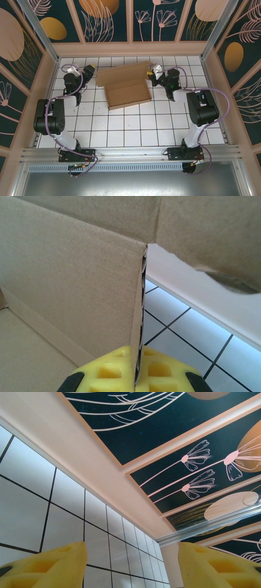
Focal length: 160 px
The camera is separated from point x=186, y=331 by 31.7 cm.
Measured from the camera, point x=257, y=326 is 32.6 cm away.
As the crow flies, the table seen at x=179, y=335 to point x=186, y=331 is 1.9 cm.
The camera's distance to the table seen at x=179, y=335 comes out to 30.9 cm.
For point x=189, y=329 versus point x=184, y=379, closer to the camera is point x=184, y=379.
